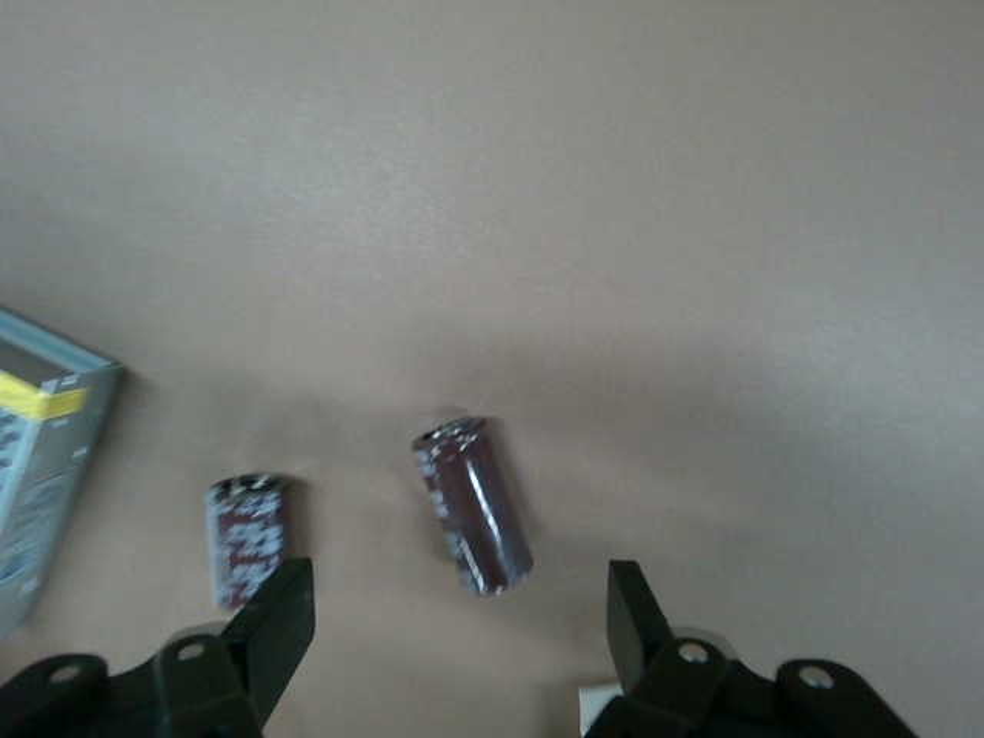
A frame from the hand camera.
alignment move for the dark electrolytic capacitor seen at (x=455, y=454)? A rough figure will do.
Answer: 0 inches to the left; 1 inch up.
If the hand keeps moving straight where it points, how far until the fingertips are level with the dark electrolytic capacitor seen at (x=455, y=454)? A rough figure will do.
Answer: Approx. 2 inches.
